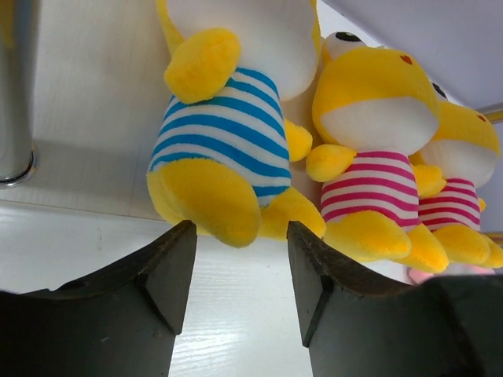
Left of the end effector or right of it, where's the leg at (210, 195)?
left
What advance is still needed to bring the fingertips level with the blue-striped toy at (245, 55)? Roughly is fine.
about 7 cm
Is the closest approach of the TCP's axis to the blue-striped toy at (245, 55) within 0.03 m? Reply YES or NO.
NO
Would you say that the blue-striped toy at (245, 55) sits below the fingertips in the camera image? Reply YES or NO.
NO
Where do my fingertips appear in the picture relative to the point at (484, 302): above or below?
above
